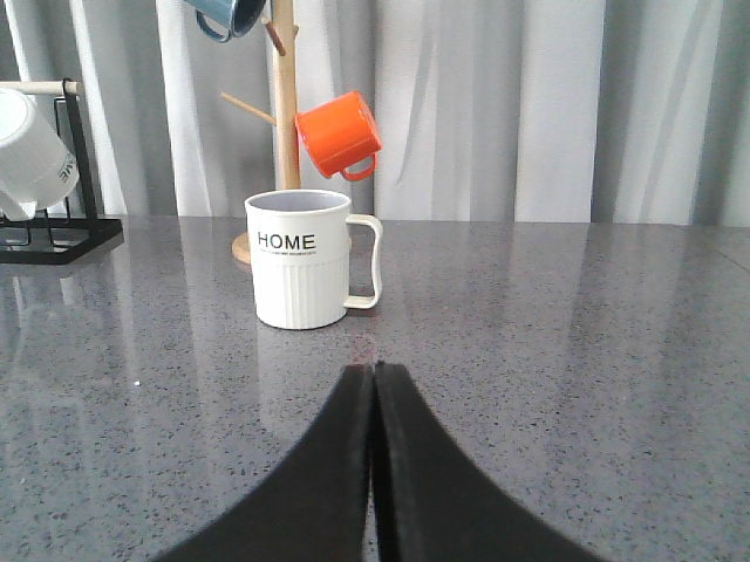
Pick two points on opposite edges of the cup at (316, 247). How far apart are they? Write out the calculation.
Real size ≈ 11.9 cm
Edges: (310, 189), (324, 325)
Apparent size = √((324 - 310)² + (325 - 189)²) = 137 px
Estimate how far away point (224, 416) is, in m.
0.346
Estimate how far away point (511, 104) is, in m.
0.730
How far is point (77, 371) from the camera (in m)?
0.396
